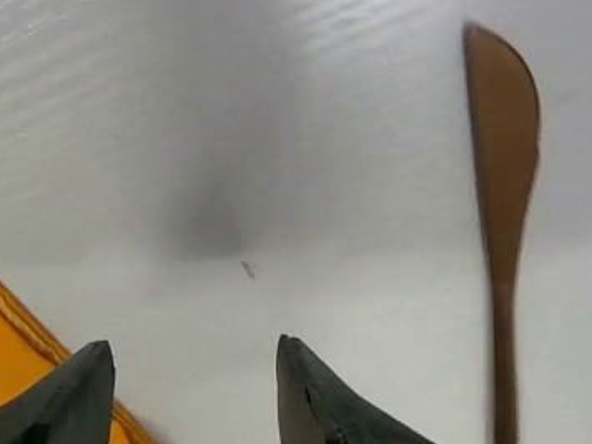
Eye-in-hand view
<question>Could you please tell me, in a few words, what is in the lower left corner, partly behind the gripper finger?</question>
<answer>Orange item with a ridged edge</answer>
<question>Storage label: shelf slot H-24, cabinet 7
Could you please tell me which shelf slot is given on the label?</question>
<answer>The shelf slot is H-24.</answer>
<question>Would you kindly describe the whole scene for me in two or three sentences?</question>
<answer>A slim brown knife lies upright along the right side of a pale, slightly shiny surface. Part of an orange item with a ridged edge shows at the lower left, and two dark gripper fingers reach in from the bottom. There is a small dark mark on the surface near the middle.</answer>
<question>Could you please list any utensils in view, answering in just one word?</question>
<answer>Knife</answer>
<question>Robot, how far are your fingertips from the slim brown knife @ (501, 195)?</question>
<answer>8 centimeters</answer>
